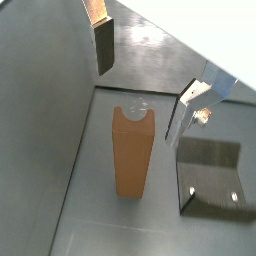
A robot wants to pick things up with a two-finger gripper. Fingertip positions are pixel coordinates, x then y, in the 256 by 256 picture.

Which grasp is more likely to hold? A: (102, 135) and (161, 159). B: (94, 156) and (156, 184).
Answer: A

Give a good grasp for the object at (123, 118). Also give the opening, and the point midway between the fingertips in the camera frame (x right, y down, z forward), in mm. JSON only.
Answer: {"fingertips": [[101, 138], [163, 143]], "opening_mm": 80, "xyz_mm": [9, 11, 201]}

